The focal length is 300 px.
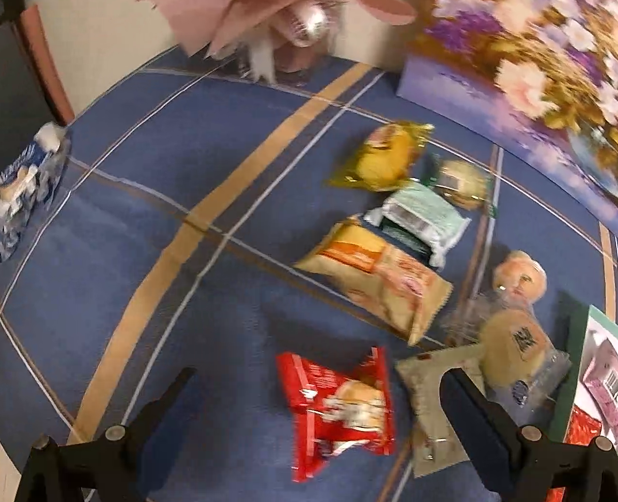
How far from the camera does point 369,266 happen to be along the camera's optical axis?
0.181m

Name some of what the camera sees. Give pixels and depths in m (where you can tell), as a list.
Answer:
- white green-rimmed tray [613,338]
- cream paper-look wrapper [424,391]: 0.164 m

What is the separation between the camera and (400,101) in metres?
0.351

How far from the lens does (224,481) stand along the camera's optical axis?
14.6cm

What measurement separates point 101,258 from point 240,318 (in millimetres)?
151

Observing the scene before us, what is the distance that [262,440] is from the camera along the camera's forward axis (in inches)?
6.39

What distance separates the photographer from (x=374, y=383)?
0.557 feet

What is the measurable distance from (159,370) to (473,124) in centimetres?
43.4

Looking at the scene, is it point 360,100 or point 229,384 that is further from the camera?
point 360,100

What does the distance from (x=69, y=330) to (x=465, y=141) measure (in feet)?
1.536

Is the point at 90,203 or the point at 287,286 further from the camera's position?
the point at 90,203

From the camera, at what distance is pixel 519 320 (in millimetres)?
157

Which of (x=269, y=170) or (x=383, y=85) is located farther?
(x=383, y=85)

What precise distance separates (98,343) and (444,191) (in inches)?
13.01

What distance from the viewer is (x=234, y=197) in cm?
25.7

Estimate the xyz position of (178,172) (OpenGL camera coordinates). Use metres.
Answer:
(-0.131, 0.083, -0.275)

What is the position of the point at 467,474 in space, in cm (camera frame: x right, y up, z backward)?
(11.4, -15.6, -14.5)

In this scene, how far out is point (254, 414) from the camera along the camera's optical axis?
0.561 feet
